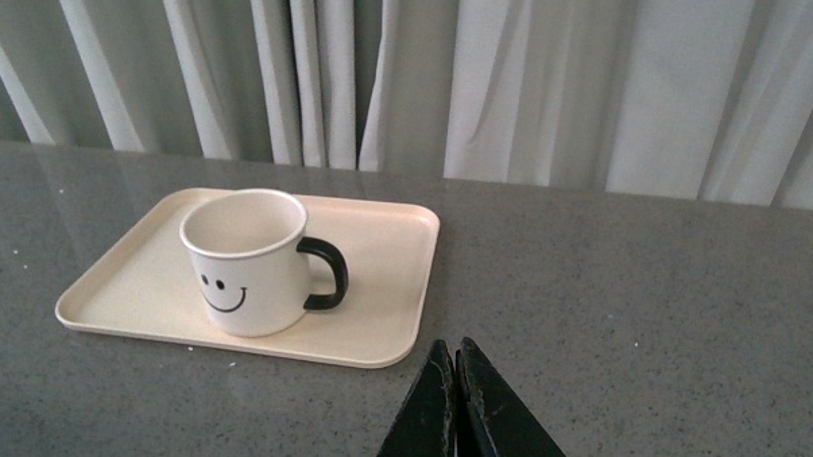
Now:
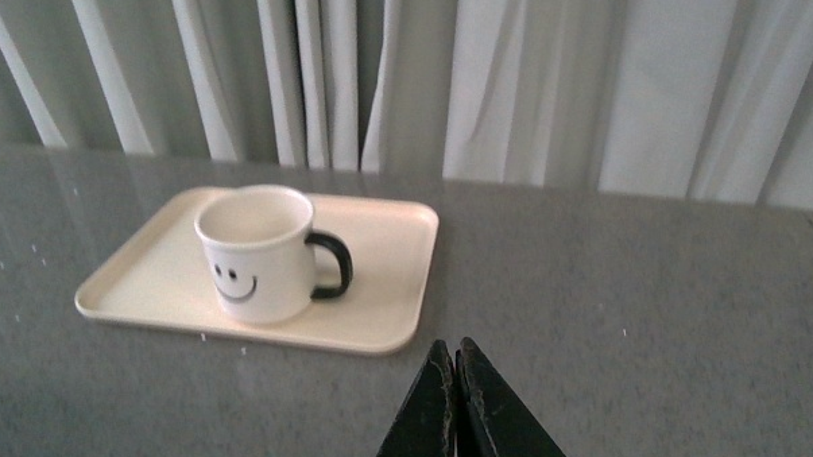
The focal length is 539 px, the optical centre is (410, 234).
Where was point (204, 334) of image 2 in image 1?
[191, 347]
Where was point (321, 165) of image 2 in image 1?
[317, 163]
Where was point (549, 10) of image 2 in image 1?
[556, 2]
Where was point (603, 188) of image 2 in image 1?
[611, 188]
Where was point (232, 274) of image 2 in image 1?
[220, 284]
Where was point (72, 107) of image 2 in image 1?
[60, 104]
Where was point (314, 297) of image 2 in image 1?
[308, 307]
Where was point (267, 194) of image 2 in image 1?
[257, 200]
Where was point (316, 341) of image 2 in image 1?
[309, 355]
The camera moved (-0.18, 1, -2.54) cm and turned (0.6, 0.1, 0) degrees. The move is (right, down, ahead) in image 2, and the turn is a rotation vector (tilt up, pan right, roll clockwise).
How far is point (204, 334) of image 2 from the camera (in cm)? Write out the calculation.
Same point in image 1: (191, 347)
Lens distortion: small
Corrected for the turn = (191, 347) rotated by (-0.6, -0.1, 0) degrees = (189, 353)
Shift in y = 353 − 334 = 19 px
Pixels from centre = 353 − 234 = 119 px
Depth = (focal length × move down − pixels from centre × move ahead) / shift = (539 × 1 − 119 × (-2.54)) / 19 = (539 − (-302.26)) / 19 = 841.26 / 19 = 44.3 cm
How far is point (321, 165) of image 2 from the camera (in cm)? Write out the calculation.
Same point in image 1: (317, 163)
Lens distortion: small
Corrected for the turn = (317, 163) rotated by (-0.6, -0.1, 0) degrees = (316, 169)
Shift in x = 316 − 321 = -5 px, too small to triangulate
Depth ≈ 70.5 cm
